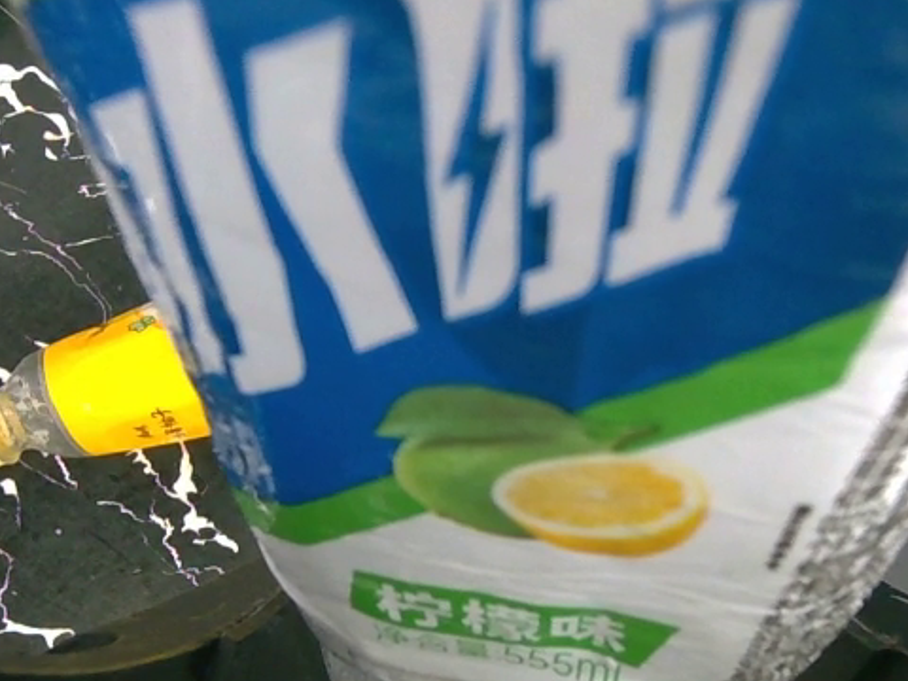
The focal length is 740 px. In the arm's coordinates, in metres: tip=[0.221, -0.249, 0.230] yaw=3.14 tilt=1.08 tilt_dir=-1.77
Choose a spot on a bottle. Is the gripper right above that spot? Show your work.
Bottle: pixel (108, 388)
Spot straight below the gripper: (553, 509)
Error right in the picture ≈ -0.115 m
Error up in the picture ≈ 0.048 m
Picture right, in the arm's axes = (cos(yaw), sin(yaw)) = (cos(3.14), sin(3.14)) = (-1.000, 0.002)
Picture up, in the arm's axes = (-sin(yaw), cos(yaw)) = (-0.002, -1.000)
Move = error right · picture right + error up · picture up = -0.115 · (-1.000, 0.002) + 0.048 · (-0.002, -1.000) = (0.115, -0.048) m
Goal = tip + move = (0.221, -0.249) + (0.115, -0.048) = (0.336, -0.297) m
Length of the move = √(0.115² + (-0.048)²) = 0.125 m
Lined up (within 0.02 m)? 0.125 ≥ 0.02, so no
